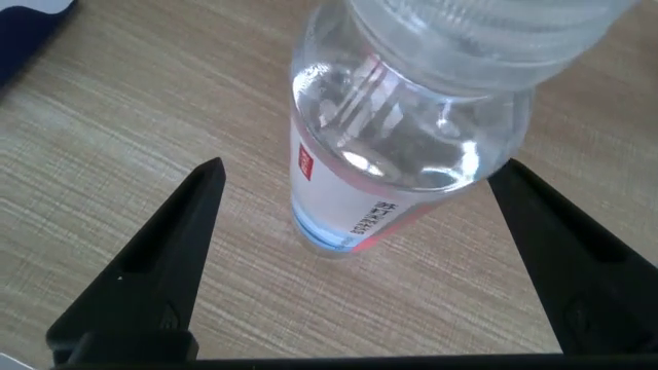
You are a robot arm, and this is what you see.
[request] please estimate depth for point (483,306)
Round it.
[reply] 22 centimeters
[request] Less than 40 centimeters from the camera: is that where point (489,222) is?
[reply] yes
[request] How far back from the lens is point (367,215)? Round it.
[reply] 10 centimeters
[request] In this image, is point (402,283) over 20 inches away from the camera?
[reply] no
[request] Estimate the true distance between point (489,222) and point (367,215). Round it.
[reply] 18 centimeters
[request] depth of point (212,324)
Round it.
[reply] 20 centimeters
